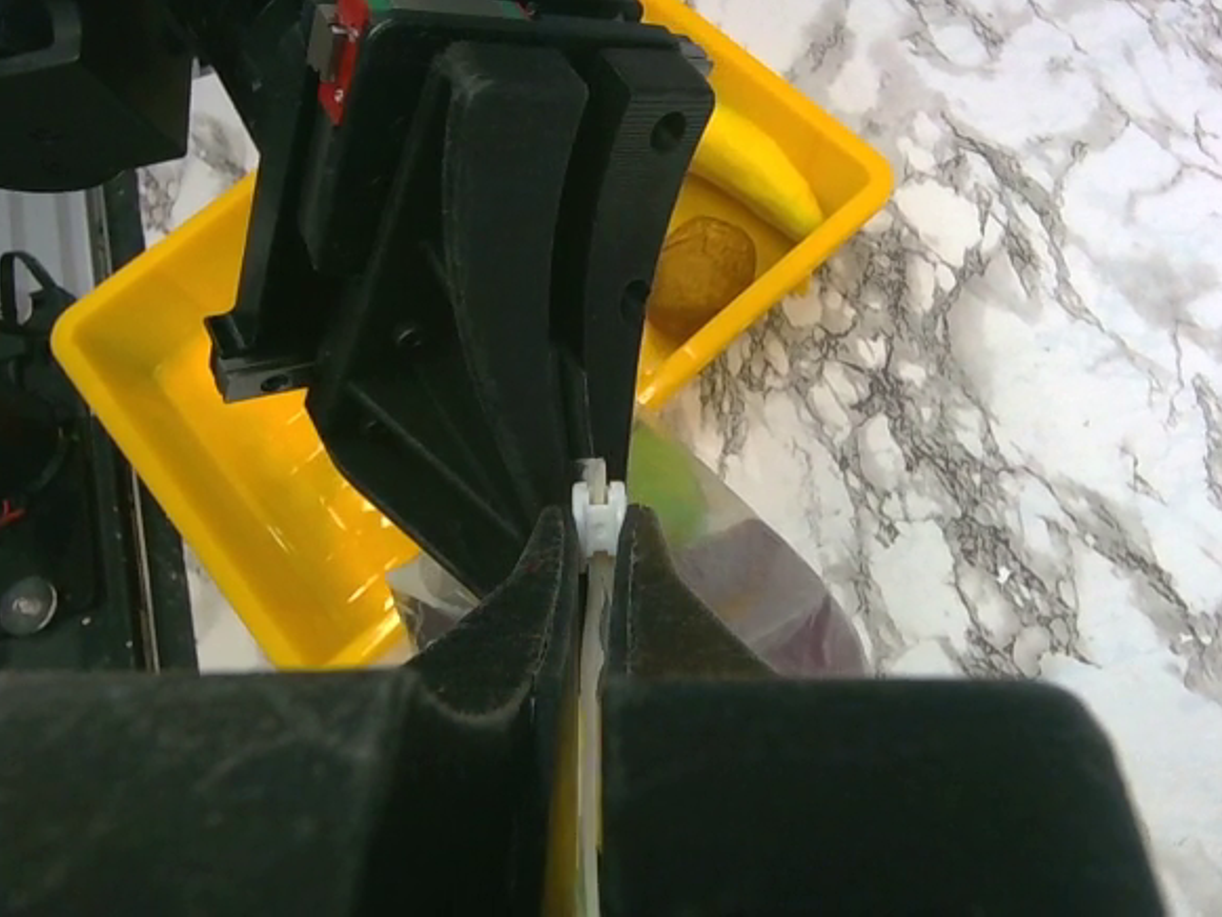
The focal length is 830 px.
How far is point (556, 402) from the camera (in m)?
0.152
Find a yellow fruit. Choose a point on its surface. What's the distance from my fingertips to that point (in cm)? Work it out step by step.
Where the fingertips would meet: at (608, 526), depth: about 14.9 cm
Yellow fruit: at (737, 158), depth: about 41.7 cm
Forward = object depth - fingertip depth = 41.7 - 14.9 = 26.8 cm
Right of the fingertips: about 5.4 cm
Down from the fingertips: about -15.0 cm
Distance = sqrt(forward^2 + right^2 + down^2) = sqrt(26.8^2 + 5.4^2 + (-15.0)^2) = 31.2 cm
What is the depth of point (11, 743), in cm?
3.2
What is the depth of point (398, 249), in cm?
14.2
